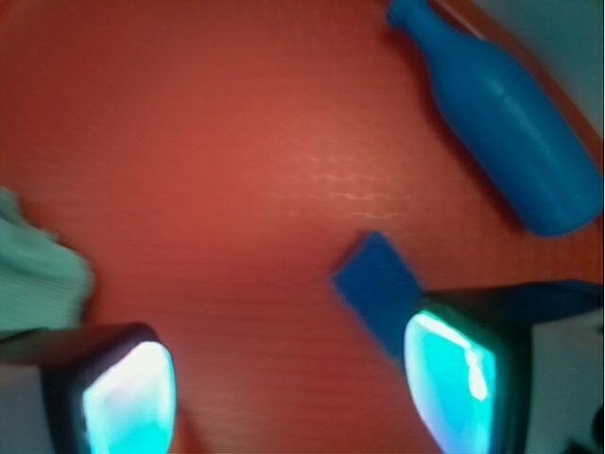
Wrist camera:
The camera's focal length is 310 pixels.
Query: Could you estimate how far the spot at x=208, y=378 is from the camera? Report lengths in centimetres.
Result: About 14.9 cm from the camera.
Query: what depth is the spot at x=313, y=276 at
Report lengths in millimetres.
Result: Estimated at 142 mm.
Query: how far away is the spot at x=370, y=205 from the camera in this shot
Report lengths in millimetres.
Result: Approximately 138 mm.
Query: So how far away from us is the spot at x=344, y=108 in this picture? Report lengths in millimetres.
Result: Its depth is about 139 mm.
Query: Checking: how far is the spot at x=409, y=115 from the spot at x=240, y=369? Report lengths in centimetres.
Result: Best guess: 14.0 cm.
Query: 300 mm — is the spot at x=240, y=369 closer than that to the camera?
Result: Yes.
